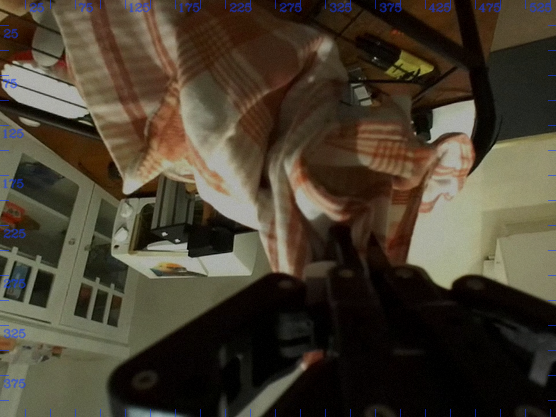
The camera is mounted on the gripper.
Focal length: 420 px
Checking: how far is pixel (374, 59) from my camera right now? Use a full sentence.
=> Looking through the camera, pixel (374, 59) is about 74cm away.
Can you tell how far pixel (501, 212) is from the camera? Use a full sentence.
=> Along the camera's viewing axis, pixel (501, 212) is 298cm out.
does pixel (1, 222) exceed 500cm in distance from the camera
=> no
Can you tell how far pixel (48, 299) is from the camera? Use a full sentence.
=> The z-distance from the camera to pixel (48, 299) is 217cm.
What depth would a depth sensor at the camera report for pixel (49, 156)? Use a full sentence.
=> The estimated depth of pixel (49, 156) from the camera is 234cm.
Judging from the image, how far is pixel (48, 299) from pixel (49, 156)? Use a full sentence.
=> The segment joining pixel (48, 299) and pixel (49, 156) has a length of 78cm.
